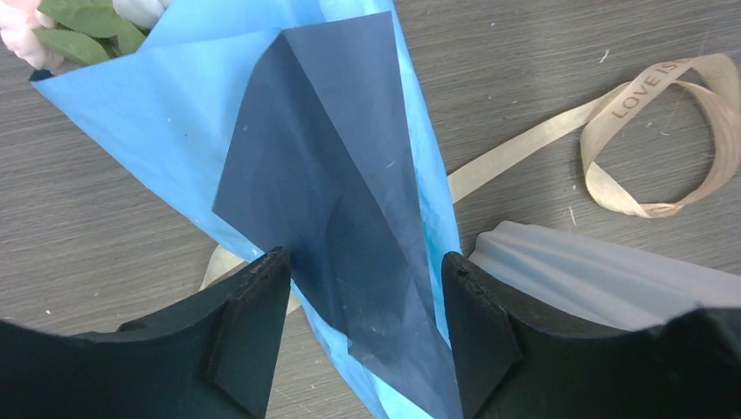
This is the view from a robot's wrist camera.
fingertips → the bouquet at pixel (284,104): 7.1 centimeters
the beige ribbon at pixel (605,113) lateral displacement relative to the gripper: Right: 19.7 centimeters
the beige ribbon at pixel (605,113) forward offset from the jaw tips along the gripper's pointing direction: 17.9 centimeters
